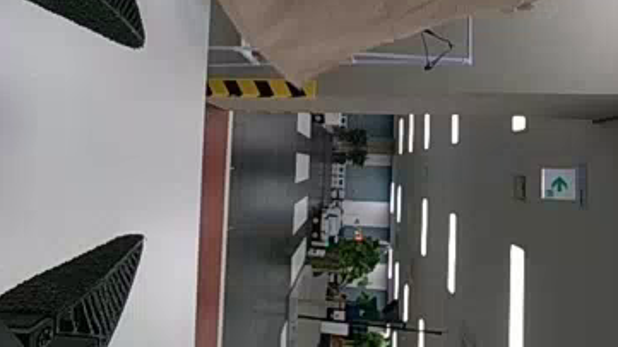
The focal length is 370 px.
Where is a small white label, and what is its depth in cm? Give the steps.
Position in the image: (558, 188)
Opposite edges: (558, 170), (558, 199)
Size in pixels = 199 - 170 = 29 px
Actual size: about 21.4 cm
Distance = focal length * actual size / size in pixels = 370 * 21.4 / 29 = 273.0 cm
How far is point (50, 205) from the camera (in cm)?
28.1
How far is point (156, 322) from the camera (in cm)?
43.8
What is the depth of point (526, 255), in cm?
352.3
